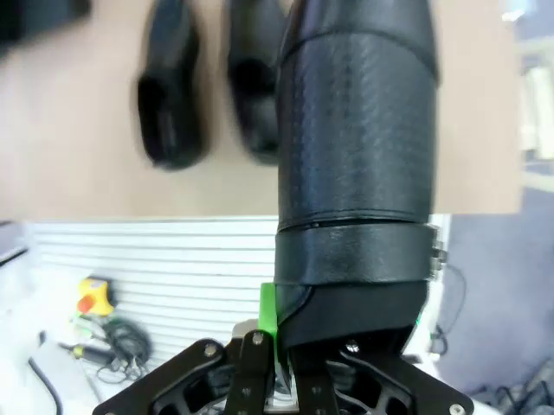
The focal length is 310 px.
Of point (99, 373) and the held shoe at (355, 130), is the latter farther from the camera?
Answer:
No
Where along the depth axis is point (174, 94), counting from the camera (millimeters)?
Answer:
325 millimetres
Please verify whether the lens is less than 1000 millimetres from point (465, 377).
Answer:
No
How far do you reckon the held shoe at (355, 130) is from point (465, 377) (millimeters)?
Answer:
2163 millimetres
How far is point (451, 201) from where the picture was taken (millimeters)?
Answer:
408 millimetres
